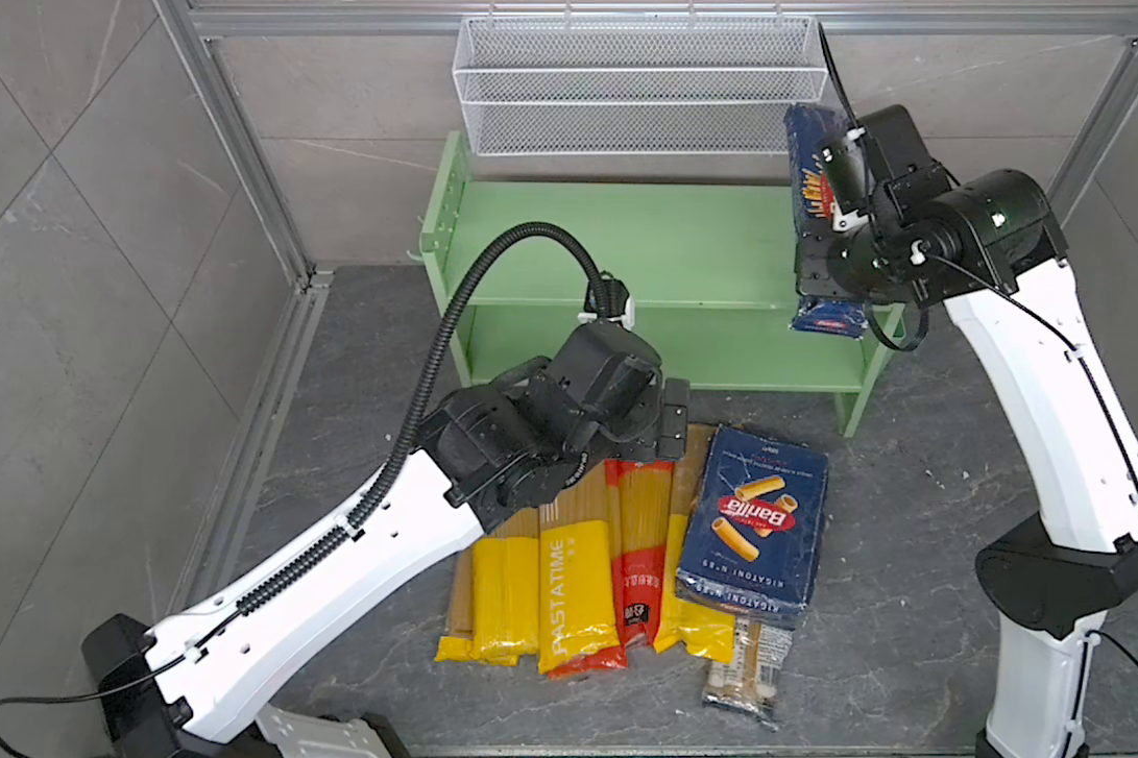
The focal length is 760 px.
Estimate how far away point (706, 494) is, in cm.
87.3
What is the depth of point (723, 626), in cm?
83.3
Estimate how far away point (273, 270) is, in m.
1.21
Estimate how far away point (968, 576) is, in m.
0.91
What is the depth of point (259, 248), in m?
1.19
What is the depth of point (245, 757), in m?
0.44
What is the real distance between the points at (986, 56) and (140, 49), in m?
1.03
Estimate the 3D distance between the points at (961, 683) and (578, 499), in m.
0.47
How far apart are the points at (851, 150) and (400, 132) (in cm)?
72.8
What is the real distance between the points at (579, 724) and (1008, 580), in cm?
48.4
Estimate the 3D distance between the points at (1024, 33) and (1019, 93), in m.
0.09
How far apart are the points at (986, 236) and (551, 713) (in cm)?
65.7
